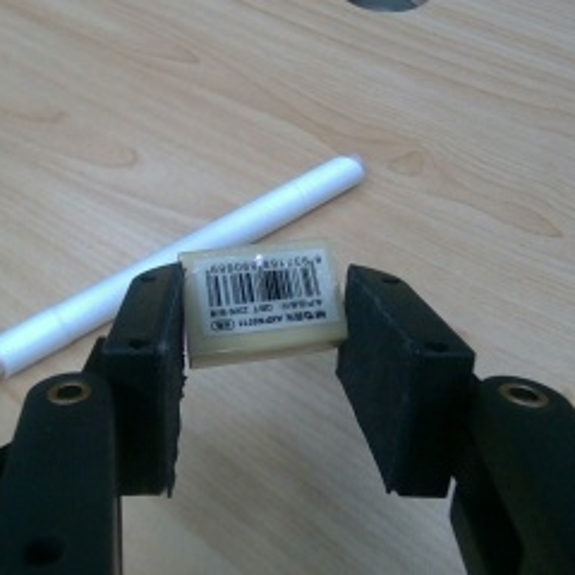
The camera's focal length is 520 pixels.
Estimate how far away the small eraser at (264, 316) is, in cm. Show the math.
Physical span ≈ 2.2 cm
Endpoints: (257, 248), (268, 355)
Apparent span = √((268 - 257)² + (355 - 248)²) = 108 px
Depth = focal length · physical span / apparent span = 520 · 2.2 / 108 = 10.6 cm
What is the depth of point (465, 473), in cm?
7.2
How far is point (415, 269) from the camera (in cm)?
17.7
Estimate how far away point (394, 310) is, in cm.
8.3
